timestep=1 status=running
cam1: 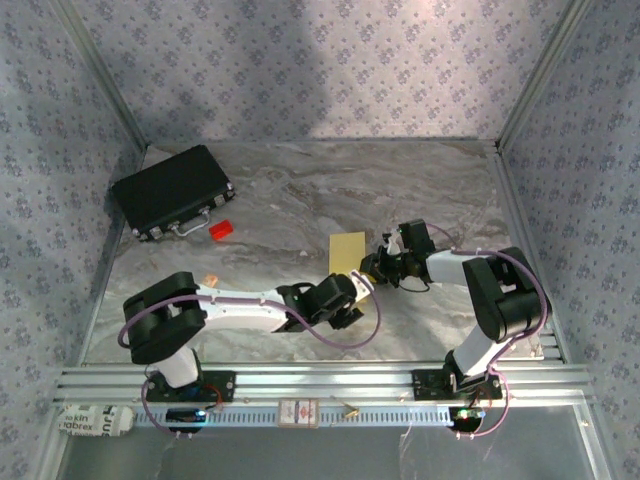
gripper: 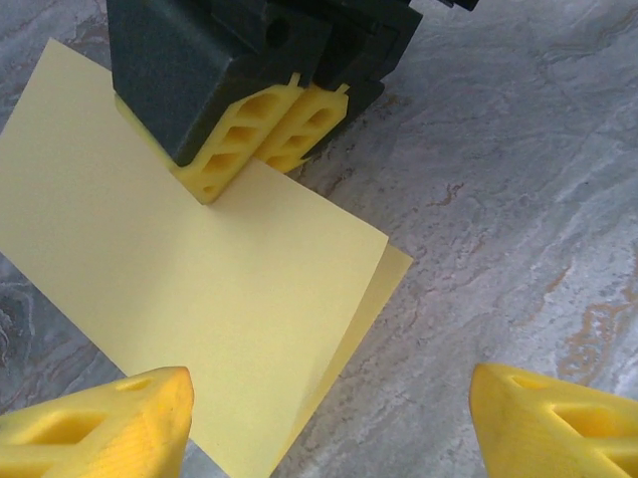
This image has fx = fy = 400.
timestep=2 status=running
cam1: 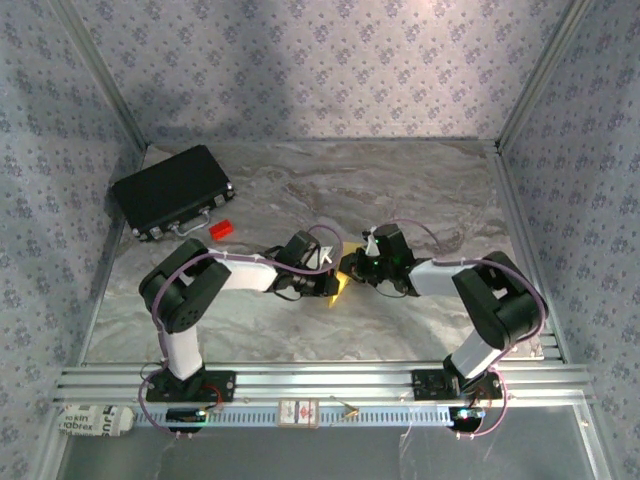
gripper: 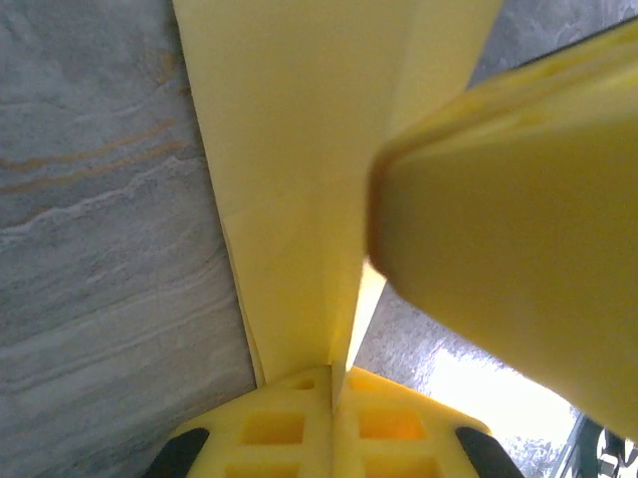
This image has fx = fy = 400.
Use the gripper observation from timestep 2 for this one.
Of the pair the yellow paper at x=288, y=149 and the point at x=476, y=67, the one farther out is the point at x=476, y=67.
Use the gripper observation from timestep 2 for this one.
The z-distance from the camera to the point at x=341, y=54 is 0.084 m.
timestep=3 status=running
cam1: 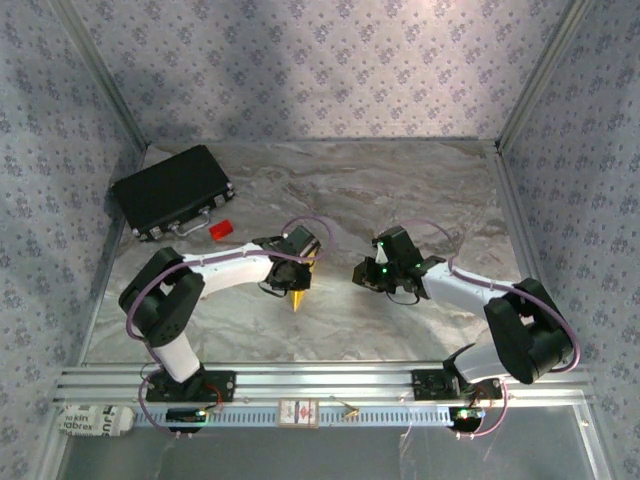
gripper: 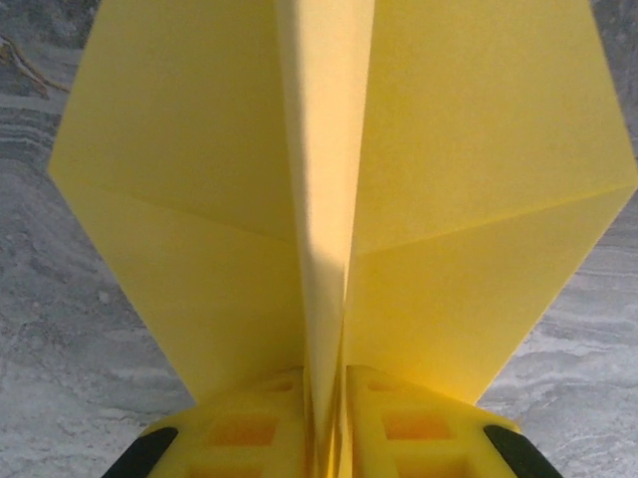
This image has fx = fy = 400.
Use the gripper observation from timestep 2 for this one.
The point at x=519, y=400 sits 0.180 m from the camera.
